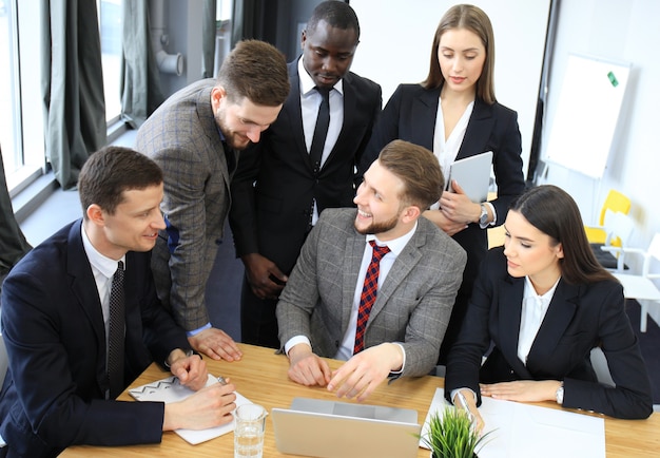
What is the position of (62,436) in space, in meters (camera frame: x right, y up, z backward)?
(-0.69, -0.53, -1.94)

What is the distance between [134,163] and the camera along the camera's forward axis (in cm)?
207

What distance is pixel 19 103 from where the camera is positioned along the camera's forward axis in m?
4.35

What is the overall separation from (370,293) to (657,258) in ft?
10.5

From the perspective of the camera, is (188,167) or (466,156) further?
(466,156)

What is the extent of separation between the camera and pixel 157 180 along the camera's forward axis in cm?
211

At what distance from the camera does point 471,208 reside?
2816mm

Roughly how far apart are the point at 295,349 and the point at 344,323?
0.24 meters

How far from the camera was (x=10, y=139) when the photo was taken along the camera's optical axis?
4.35m

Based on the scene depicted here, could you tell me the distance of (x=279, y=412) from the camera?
189cm

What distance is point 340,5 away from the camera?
2.74 metres

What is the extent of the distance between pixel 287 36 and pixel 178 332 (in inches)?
314

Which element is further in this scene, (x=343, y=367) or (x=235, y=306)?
(x=235, y=306)

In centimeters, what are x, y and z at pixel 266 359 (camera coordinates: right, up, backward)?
(-21, -43, -246)

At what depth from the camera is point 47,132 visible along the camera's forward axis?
4.23 metres

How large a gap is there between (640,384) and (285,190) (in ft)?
4.93

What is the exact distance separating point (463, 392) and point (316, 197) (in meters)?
1.12

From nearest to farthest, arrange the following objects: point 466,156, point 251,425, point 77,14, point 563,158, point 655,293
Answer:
point 251,425 < point 466,156 < point 77,14 < point 655,293 < point 563,158

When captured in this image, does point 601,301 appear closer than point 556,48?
Yes

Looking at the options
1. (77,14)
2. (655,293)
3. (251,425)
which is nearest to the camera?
(251,425)

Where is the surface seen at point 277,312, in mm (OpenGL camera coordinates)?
(-185, -297, -2658)

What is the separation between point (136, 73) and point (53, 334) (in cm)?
408

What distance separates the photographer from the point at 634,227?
6.01 m
